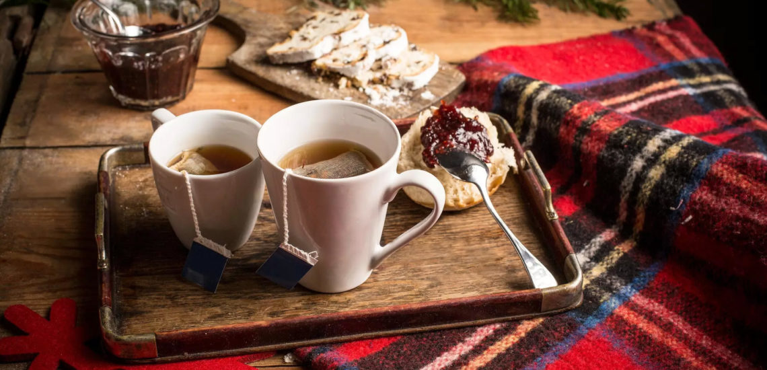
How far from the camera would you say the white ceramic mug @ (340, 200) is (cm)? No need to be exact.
Somewhere near 58 centimeters.
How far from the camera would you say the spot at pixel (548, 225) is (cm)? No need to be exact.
Somewhere near 69 centimeters.
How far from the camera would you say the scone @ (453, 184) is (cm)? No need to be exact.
Somewhere near 72 centimeters.
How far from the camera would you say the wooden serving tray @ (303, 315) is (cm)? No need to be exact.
Somewhere near 62 centimeters.
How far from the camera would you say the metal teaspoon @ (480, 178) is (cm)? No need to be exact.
Somewhere near 70 centimeters.
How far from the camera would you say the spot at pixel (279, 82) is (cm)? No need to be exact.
Somewhere near 88 centimeters.
